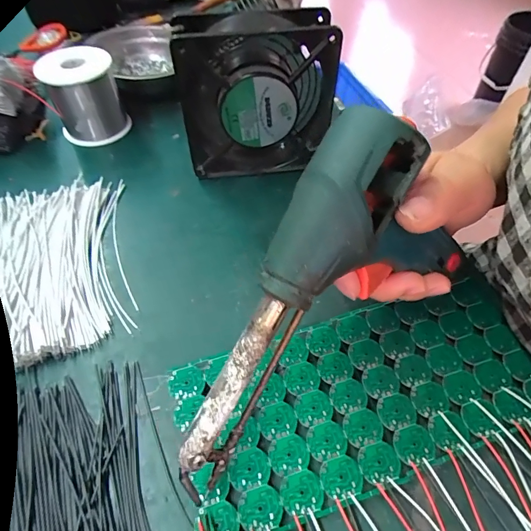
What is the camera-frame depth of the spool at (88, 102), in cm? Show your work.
Edges: (66, 47), (97, 147)
True size parallel to the image plane ≈ 10.1 cm
Apparent size = √((97 − 66)² + (147 − 47)²) = 105 px
Focal length ≈ 380 px
Distance = focal length × true size / apparent size = 380 × 10.1 / 105 = 36.6 cm
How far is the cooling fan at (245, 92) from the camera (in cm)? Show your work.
Edges: (169, 49), (341, 49)
True size parallel to the image plane ≈ 14.3 cm
Apparent size = 341 − 169 = 172 px
Distance = focal length × true size / apparent size = 380 × 14.3 / 172 = 31.6 cm
